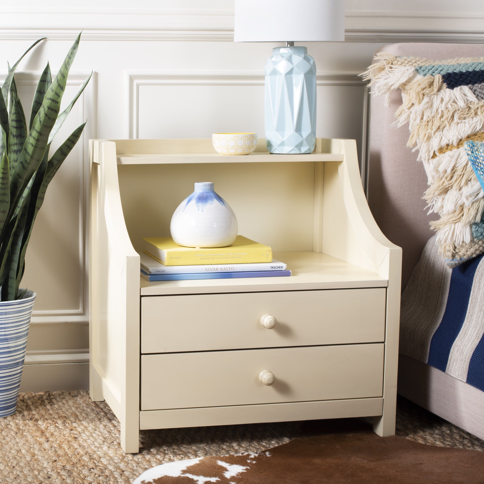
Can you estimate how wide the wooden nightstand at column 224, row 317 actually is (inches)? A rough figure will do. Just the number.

22

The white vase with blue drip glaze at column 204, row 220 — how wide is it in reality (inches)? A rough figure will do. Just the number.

5

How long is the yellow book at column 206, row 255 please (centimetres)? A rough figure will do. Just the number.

25

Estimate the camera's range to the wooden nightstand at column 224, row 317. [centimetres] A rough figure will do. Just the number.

169

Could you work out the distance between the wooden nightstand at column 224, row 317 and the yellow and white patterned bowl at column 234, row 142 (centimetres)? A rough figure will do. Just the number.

38

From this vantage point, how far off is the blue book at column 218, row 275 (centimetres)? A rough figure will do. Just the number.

172

